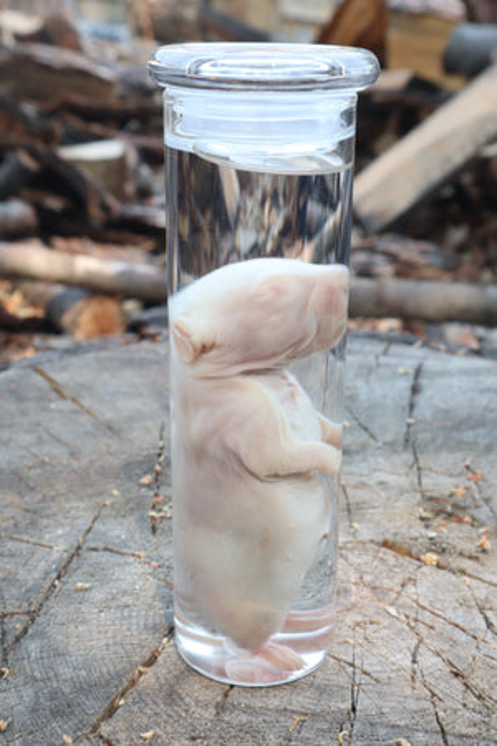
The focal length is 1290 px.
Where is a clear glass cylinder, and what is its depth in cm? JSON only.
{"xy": [259, 347], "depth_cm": 31.2}
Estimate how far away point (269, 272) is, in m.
0.31
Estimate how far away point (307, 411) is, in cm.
32.2
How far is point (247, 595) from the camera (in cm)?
32.7
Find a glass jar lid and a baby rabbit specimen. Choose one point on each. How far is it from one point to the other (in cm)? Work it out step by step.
Glass jar lid: pixel (264, 67), depth ≈ 29.3 cm
Baby rabbit specimen: pixel (249, 441), depth ≈ 31.7 cm
Gap in the image plane ≈ 8.6 cm
Depth gap = 31.7 - 29.3 = 2.4 cm
Straight-line distance = √(gap in the image plane² + depth gap²) = √(8.6² + 2.4²) = 8.9 cm
